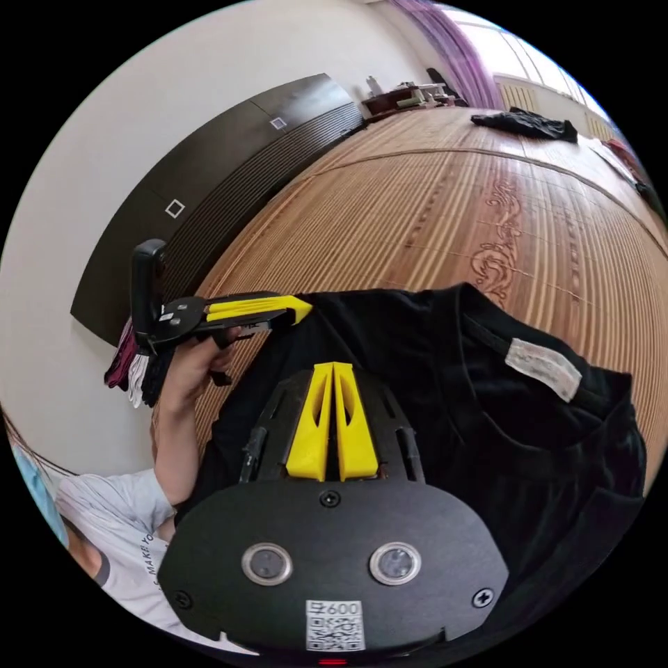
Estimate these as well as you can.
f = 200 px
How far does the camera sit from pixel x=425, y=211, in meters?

0.299

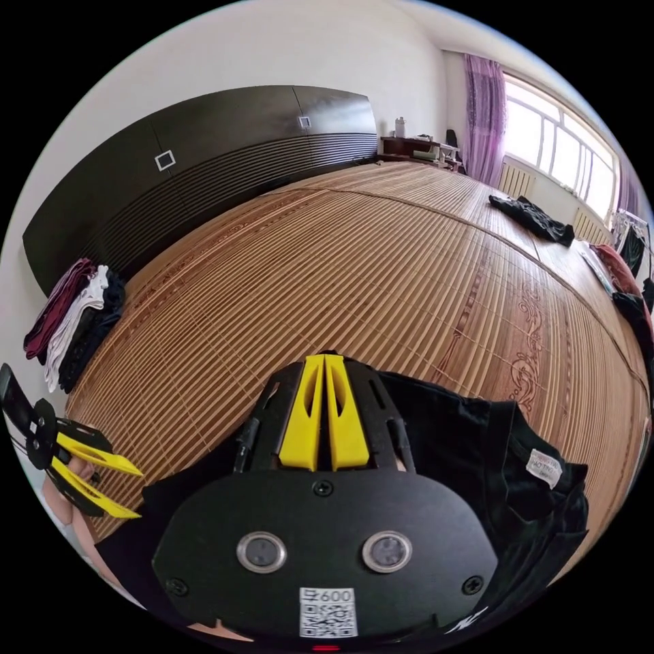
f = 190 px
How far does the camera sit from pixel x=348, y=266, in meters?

0.379

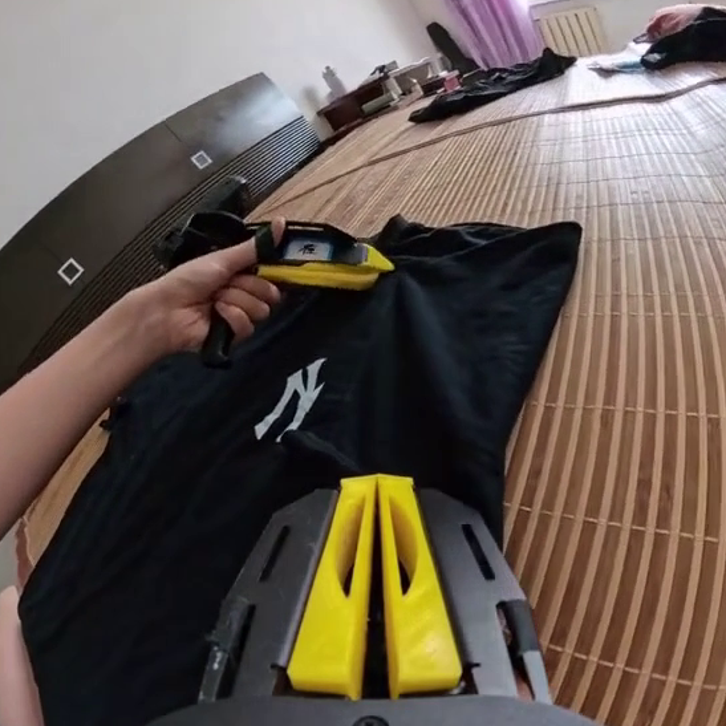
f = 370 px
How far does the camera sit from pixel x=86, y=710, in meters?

0.229

